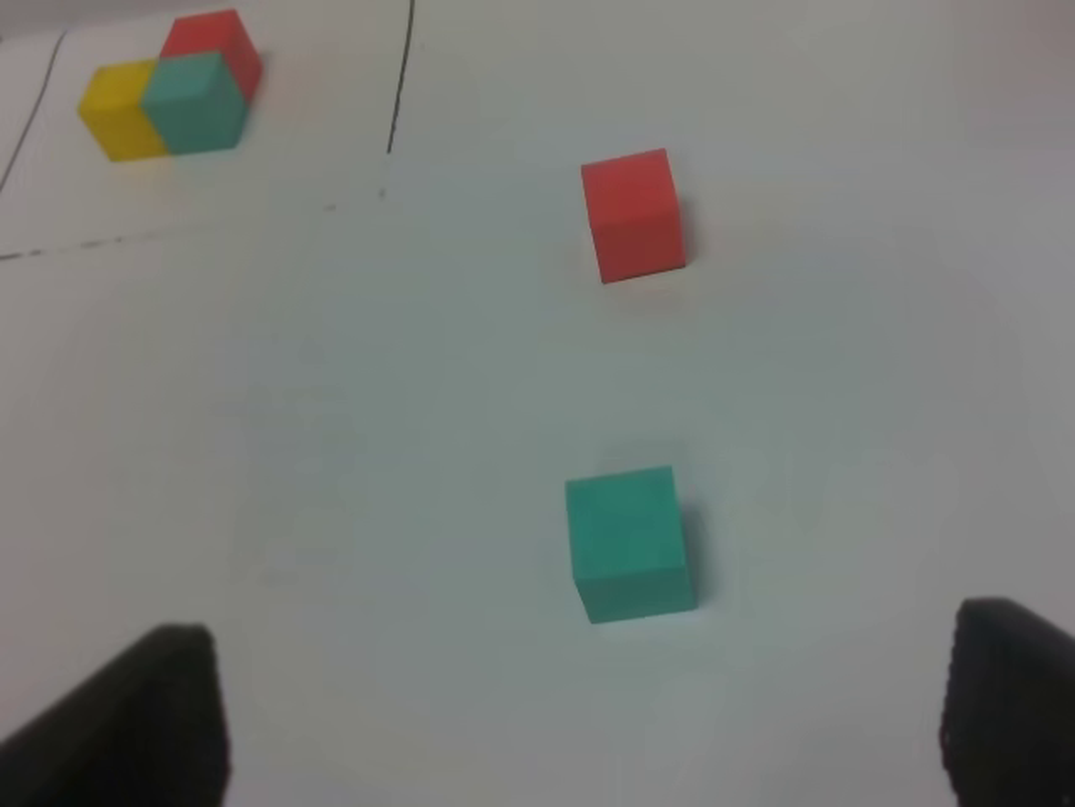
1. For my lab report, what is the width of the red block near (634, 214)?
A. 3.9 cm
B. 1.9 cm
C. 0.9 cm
A.
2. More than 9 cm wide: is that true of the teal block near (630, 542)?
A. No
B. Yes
A.
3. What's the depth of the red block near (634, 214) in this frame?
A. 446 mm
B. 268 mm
A.
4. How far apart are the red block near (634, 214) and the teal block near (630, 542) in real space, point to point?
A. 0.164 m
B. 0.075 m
A.
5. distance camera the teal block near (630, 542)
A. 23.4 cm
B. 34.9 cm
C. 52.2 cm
B.
